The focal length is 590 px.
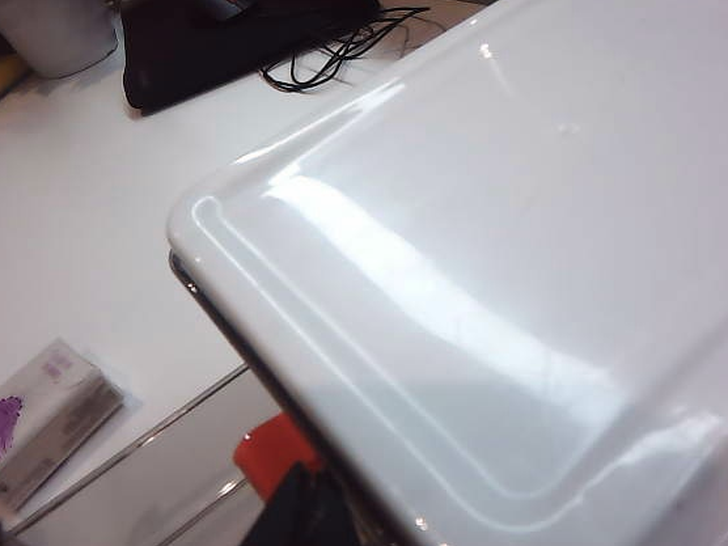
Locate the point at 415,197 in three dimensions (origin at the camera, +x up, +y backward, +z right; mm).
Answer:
(17, -133, 12)

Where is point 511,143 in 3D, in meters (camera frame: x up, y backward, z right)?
(0.030, -0.139, 0.035)

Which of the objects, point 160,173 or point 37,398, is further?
point 160,173

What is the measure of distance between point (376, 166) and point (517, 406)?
0.073 metres

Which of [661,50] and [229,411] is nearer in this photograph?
[661,50]

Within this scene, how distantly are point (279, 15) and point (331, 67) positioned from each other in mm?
133

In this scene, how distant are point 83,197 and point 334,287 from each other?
491 mm

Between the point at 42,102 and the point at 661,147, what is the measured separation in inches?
31.89

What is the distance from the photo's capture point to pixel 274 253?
0.428 ft

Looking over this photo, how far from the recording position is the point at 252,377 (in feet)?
1.070

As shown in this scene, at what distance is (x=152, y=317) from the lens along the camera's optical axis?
388mm

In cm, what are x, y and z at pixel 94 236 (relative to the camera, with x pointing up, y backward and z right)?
(3.0, -48.1, -21.6)

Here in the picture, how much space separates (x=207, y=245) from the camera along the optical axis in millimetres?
137

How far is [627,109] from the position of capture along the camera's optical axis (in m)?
0.137

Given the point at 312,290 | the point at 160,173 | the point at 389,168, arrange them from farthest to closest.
the point at 160,173, the point at 389,168, the point at 312,290

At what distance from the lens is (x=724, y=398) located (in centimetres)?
8.7

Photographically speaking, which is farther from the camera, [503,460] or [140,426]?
[140,426]

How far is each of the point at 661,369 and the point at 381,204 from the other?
0.067 m

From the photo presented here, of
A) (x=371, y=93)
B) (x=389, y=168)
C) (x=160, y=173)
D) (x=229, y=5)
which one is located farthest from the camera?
(x=229, y=5)

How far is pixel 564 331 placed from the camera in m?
0.099

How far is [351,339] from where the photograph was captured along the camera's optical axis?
108 millimetres

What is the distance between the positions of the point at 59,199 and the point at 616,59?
521mm

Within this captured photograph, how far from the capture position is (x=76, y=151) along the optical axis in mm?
616
